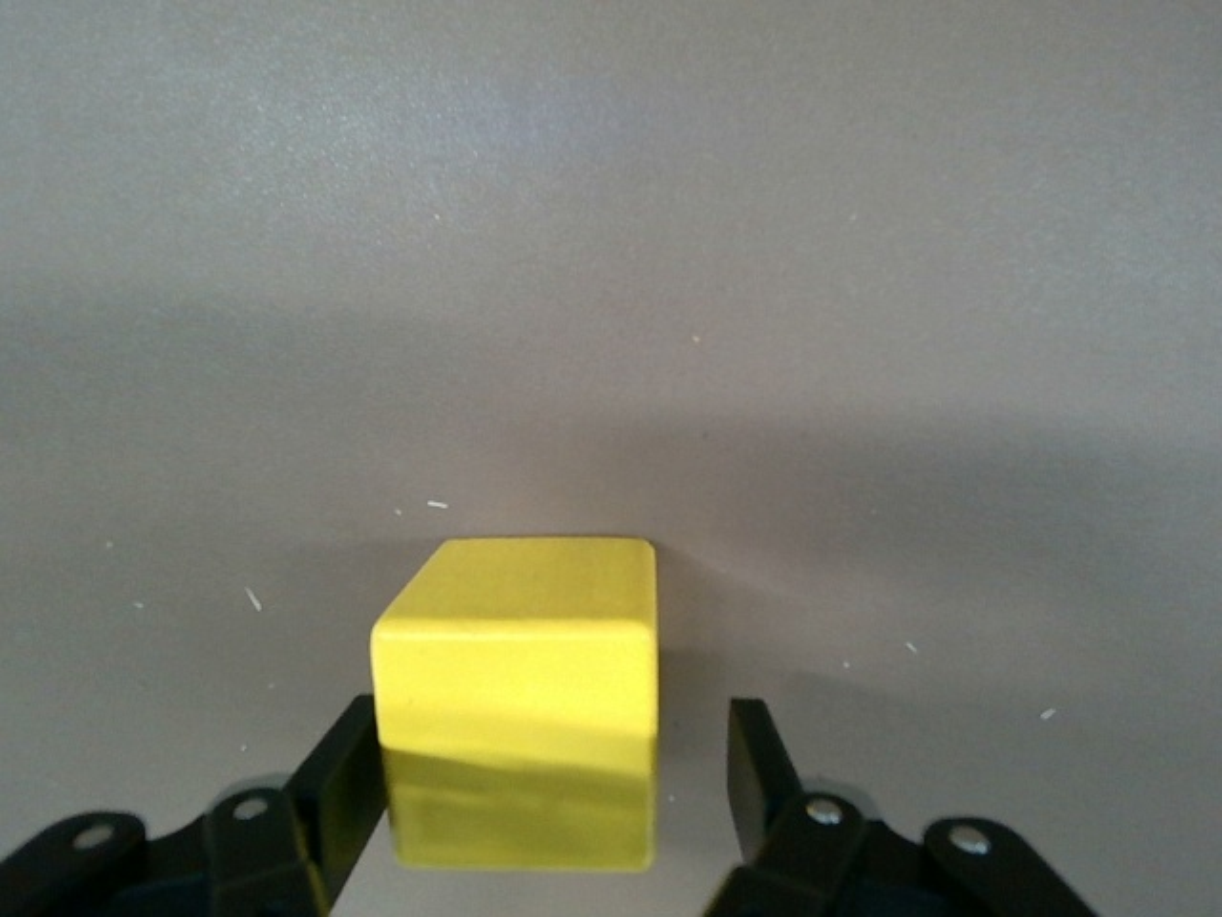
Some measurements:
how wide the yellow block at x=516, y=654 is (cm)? 4.8
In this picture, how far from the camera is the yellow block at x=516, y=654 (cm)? 12.6
